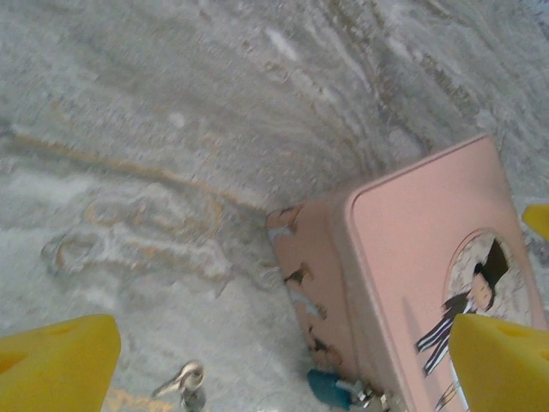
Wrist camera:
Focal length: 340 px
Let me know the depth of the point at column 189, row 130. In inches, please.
8.7 in

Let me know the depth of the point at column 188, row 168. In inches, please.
8.6 in

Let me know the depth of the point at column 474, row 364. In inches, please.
3.2 in

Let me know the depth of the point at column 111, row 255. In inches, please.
7.4 in

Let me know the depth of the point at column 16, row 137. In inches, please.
6.7 in

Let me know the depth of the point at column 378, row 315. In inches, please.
6.8 in

